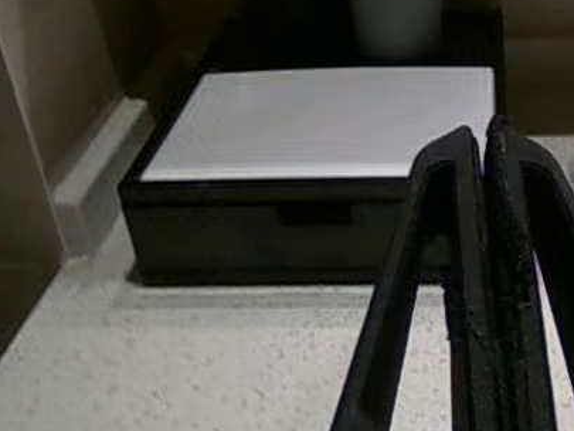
Which is further off, the spot at [116, 155] or the spot at [30, 417]?
Answer: The spot at [116, 155].
More than 120 centimetres between the camera and the spot at [563, 46]? Yes or no?
Answer: No.
how about the spot at [101, 373], is it farther than 34 centimetres from the camera
Yes or no?
Answer: Yes.
